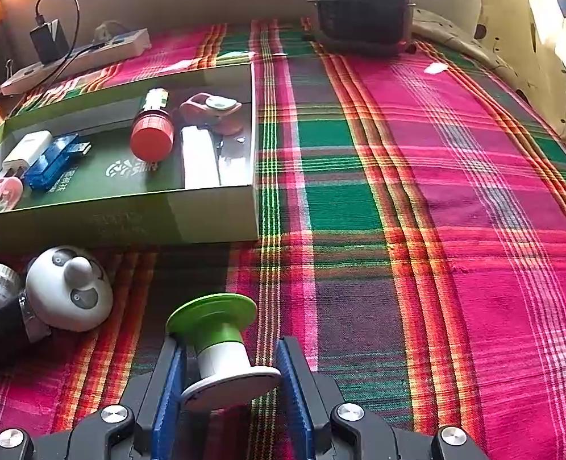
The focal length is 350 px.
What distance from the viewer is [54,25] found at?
383 millimetres

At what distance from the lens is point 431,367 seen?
0.12 metres

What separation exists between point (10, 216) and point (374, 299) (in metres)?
0.19

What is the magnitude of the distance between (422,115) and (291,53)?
0.589 feet

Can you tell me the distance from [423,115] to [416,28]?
0.27 meters

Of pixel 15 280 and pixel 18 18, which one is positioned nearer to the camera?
pixel 15 280

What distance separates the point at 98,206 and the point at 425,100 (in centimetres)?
26.8

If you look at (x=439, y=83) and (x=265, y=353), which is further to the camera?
(x=439, y=83)

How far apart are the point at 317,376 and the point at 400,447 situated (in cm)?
3.4

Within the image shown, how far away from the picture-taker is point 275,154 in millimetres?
220

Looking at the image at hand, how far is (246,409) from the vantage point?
11.5cm

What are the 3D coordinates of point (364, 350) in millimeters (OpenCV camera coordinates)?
(33, 47, 130)

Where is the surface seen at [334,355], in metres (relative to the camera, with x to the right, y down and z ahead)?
(0.021, 0.048, 0.129)

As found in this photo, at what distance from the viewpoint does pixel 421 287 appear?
0.15 m

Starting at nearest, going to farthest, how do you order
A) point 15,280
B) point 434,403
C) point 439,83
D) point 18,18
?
point 434,403
point 15,280
point 439,83
point 18,18

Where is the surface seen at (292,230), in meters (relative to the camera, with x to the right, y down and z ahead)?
(0.005, 0.000, 0.174)

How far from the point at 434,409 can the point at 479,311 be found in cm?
5.1

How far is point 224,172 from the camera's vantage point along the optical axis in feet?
0.68

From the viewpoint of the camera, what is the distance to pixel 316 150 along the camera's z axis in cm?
22.2

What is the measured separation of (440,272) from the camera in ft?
0.51

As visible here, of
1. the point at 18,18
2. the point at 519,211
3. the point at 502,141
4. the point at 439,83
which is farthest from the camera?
the point at 18,18

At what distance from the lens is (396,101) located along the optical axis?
0.27 meters

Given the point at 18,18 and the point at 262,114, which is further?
the point at 18,18
